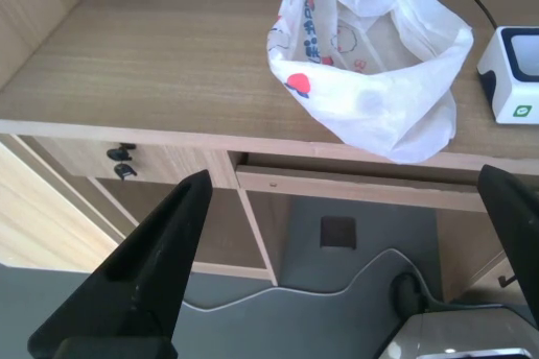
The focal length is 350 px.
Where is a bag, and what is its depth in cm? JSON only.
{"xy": [373, 63], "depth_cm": 51.2}
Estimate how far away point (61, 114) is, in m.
0.46
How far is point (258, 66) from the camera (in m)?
0.51
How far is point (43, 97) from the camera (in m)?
0.48
